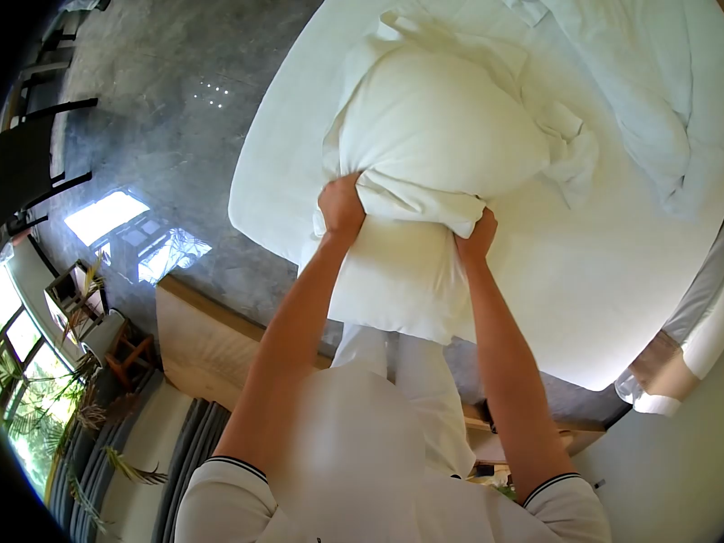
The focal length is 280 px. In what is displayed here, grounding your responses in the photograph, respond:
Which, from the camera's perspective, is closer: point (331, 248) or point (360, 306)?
point (331, 248)

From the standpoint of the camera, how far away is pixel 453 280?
0.532 metres

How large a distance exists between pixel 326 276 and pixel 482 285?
0.263 m

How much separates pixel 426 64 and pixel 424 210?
0.787 feet

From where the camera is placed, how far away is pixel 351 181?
47.3 centimetres

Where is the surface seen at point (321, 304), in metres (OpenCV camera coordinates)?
(-0.063, 0.051, 0.423)

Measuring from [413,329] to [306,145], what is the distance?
1.533ft

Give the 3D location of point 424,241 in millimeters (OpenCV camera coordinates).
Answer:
(113, -55, 492)

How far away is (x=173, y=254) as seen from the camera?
264.5cm

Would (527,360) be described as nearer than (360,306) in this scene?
Yes

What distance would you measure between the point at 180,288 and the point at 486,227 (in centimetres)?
166.6

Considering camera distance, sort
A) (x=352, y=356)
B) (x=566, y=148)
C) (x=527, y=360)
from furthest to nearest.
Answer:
1. (x=352, y=356)
2. (x=566, y=148)
3. (x=527, y=360)

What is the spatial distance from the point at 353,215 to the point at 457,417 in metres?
0.516

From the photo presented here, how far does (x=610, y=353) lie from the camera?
2.789 ft

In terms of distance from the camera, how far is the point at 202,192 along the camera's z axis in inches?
46.80

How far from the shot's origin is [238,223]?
0.656m

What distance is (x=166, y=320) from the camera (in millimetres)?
1528

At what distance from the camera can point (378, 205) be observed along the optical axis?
457mm

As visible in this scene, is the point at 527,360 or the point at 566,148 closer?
the point at 527,360

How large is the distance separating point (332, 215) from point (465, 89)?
313mm

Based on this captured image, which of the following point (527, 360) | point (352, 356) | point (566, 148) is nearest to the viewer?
point (527, 360)

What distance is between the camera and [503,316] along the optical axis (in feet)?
1.290

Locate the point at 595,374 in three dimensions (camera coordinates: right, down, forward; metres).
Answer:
(1.107, 0.515, 0.913)
